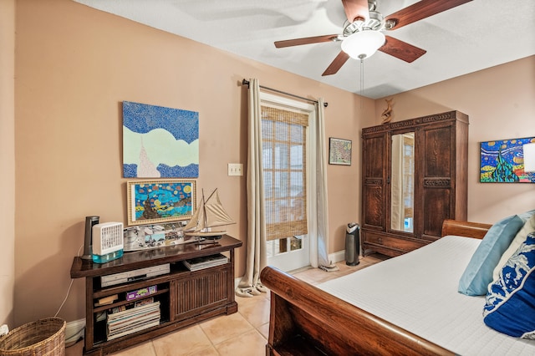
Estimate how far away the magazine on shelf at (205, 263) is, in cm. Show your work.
Endpoints: (185, 266), (228, 257)
Actual span: about 37.6 cm
Span in pixels = sqrt((228 - 185)^2 + (266 - 257)^2) = 44 px
Focal length: about 240 px
Depth = focal length * actual span / span in pixels = 240 * 37.6 / 44 = 205.1 cm
